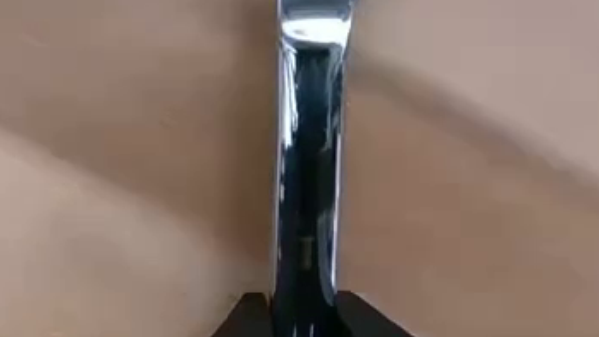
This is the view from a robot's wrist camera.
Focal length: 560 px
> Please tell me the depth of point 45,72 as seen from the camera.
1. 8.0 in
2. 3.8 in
2
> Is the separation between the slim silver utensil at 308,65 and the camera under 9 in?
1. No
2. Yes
2
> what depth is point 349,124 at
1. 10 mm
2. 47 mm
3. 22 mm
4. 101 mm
4
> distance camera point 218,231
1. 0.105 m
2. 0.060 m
1
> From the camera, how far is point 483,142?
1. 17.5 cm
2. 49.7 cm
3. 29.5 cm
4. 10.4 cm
4
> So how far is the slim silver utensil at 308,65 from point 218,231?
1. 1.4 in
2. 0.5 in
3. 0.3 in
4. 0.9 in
1
